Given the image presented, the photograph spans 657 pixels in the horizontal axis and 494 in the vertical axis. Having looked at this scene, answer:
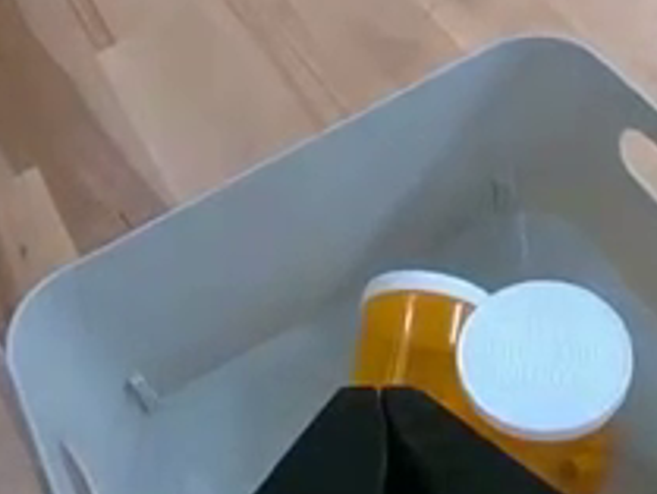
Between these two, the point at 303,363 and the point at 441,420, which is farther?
the point at 303,363

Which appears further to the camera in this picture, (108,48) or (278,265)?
(108,48)

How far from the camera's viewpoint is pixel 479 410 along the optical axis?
26.6 centimetres

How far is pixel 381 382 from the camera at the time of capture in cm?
29.9

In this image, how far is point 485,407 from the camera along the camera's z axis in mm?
264

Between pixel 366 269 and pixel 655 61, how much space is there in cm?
15.1

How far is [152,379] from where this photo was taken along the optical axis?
1.123 feet

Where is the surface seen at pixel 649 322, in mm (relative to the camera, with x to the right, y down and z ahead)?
(105, 25, 337)

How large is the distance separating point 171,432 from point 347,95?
0.525ft

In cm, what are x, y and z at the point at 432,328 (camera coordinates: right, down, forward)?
(3.0, 2.4, 29.8)

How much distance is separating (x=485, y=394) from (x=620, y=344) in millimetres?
38

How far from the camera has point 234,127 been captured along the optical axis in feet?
1.39

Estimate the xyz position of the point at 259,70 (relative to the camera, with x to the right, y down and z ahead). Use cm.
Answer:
(-3.0, -7.6, 43.9)

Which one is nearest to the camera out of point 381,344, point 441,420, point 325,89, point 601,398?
point 441,420

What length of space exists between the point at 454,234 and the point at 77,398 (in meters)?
0.14

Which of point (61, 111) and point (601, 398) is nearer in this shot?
point (601, 398)

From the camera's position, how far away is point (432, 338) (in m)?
0.30

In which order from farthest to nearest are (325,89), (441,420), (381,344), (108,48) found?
1. (108,48)
2. (325,89)
3. (381,344)
4. (441,420)

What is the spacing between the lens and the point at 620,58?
41.2cm

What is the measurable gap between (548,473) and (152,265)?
0.421 ft

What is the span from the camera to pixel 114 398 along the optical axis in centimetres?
33.0

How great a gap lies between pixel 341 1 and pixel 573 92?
0.546ft

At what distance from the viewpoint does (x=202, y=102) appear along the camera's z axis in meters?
0.43
